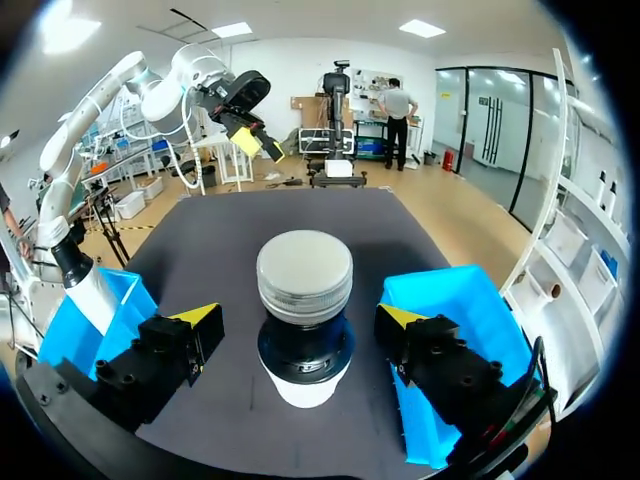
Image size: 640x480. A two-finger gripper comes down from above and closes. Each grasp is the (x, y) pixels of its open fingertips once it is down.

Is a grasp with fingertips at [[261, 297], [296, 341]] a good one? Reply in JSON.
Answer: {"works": false, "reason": "too_narrow"}

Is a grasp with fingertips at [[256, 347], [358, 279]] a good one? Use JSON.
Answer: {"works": true}

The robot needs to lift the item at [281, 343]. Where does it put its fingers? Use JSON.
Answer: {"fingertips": [[243, 313], [369, 312]]}

